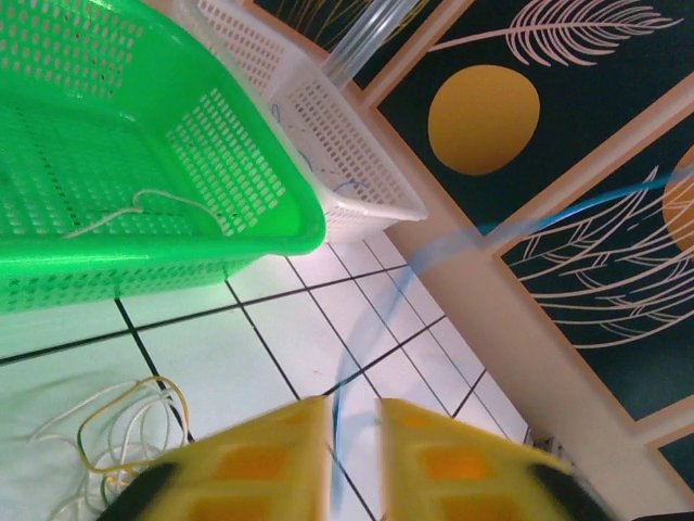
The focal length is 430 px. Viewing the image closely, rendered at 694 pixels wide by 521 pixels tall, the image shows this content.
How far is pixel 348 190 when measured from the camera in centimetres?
62.2

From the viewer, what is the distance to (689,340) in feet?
1.920

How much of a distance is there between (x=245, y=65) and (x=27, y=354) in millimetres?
504

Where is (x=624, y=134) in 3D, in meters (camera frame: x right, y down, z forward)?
(0.397, -0.183, 0.604)

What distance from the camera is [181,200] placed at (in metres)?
0.378

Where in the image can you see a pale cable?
(137, 207)

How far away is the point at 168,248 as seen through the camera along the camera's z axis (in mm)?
200

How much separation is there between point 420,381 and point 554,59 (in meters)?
0.520

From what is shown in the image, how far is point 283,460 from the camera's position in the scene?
0.223 feet

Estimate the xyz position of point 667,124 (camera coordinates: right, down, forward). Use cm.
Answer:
(44.0, -18.9, 57.9)

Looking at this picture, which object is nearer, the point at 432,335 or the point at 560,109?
the point at 432,335

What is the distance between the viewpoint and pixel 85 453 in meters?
0.213

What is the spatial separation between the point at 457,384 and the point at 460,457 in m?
0.514

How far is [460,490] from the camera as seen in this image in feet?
0.192

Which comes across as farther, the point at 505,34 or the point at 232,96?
the point at 505,34

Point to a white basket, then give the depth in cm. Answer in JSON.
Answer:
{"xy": [325, 141], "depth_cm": 64.5}

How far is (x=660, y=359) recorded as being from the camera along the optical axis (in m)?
0.602

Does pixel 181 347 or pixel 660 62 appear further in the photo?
pixel 660 62

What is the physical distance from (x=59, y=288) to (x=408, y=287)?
48.9 cm
